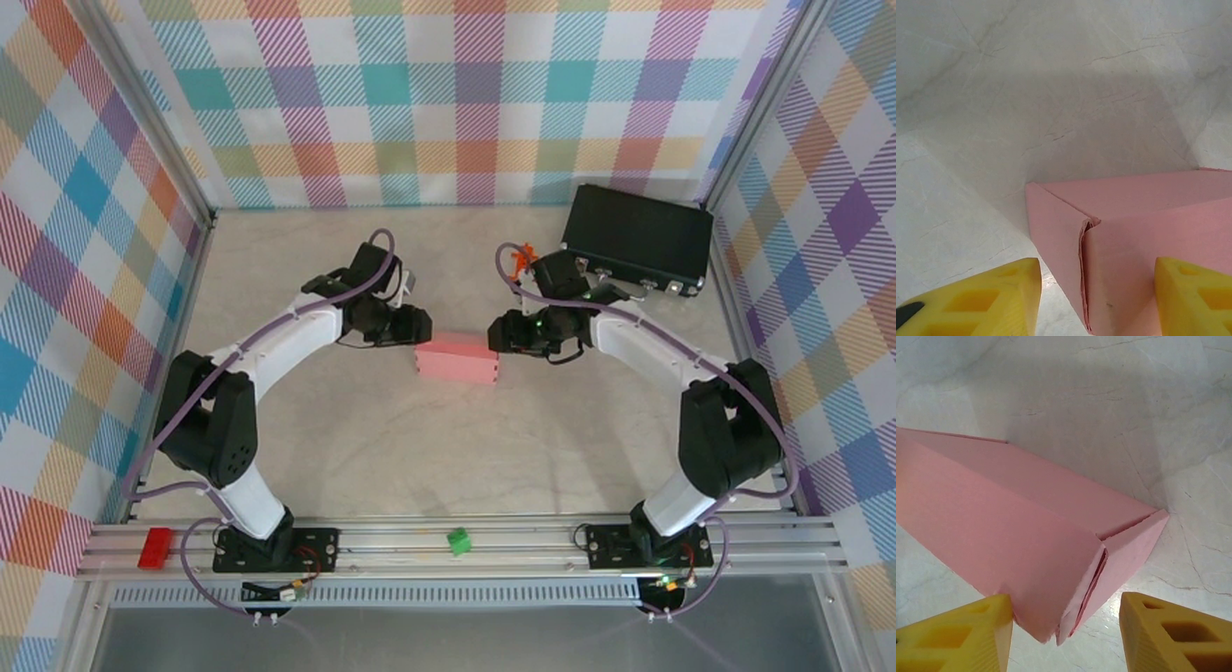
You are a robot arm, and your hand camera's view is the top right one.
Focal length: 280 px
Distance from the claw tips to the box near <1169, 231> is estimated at 30 millimetres.
